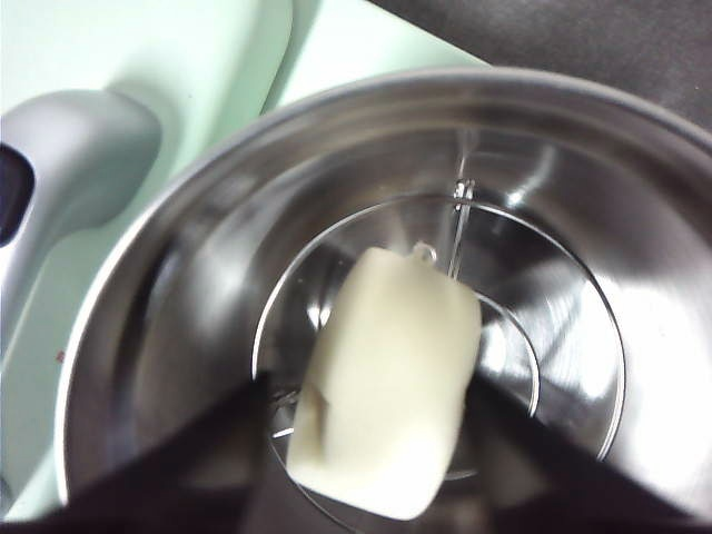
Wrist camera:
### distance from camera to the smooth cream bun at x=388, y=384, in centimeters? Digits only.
10.8

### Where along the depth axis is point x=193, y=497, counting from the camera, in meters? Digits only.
0.079

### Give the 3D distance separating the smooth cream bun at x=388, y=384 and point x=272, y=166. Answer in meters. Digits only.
0.052

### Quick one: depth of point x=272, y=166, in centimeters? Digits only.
9.9

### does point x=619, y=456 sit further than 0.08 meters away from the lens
Yes

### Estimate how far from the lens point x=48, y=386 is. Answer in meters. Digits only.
0.154

